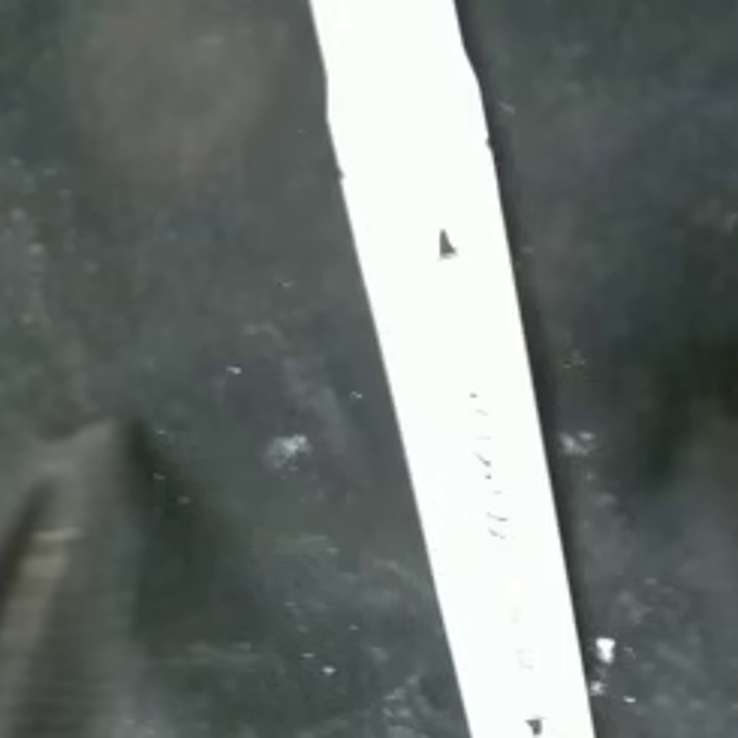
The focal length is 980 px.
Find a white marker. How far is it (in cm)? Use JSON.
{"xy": [402, 88], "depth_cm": 11.0}
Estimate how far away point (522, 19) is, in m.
0.110
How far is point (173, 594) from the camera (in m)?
0.130
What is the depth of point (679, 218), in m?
0.118
